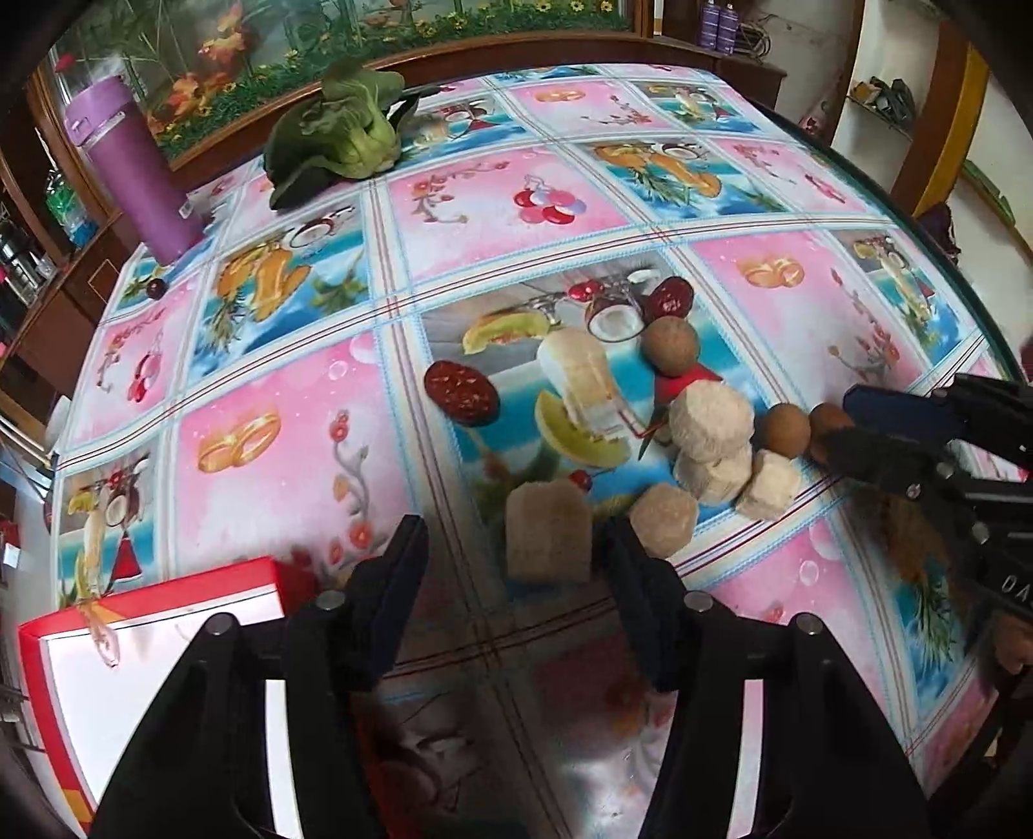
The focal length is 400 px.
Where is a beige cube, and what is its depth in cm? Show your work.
Location: (546, 532)
Endpoints: (549, 481), (549, 583)
Span in the image = 583 - 481 = 102 px
Real span ≈ 2.9 cm
Depth = focal length × real span / span in the image = 400 × 2.9 / 102 = 11.4 cm
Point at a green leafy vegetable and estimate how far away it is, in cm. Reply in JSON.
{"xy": [343, 135], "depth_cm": 20.3}
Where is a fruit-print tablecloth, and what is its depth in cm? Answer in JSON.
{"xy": [270, 414], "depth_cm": 15.4}
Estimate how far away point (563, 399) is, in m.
0.15
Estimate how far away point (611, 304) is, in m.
0.17
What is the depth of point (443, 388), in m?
0.14
